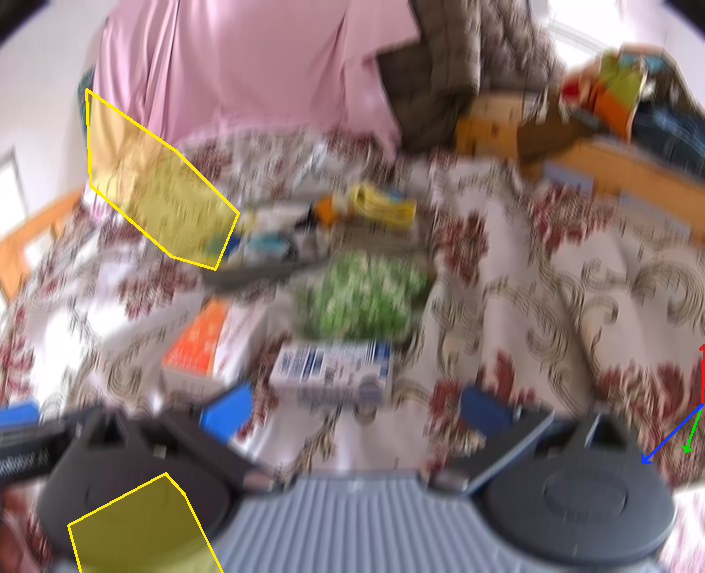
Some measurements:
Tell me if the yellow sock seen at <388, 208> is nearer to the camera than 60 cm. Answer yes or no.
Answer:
yes
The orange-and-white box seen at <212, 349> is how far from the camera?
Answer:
about 31 cm
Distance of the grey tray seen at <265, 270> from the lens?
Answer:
about 46 cm
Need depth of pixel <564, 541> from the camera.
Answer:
about 3 cm
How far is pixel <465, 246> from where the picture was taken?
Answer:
about 46 cm
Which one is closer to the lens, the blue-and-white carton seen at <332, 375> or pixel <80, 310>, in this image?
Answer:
the blue-and-white carton seen at <332, 375>
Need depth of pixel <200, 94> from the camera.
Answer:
about 85 cm
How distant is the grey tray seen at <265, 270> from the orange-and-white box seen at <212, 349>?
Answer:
about 18 cm
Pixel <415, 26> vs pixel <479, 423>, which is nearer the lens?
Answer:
pixel <479, 423>
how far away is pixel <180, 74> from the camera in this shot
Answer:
about 81 cm
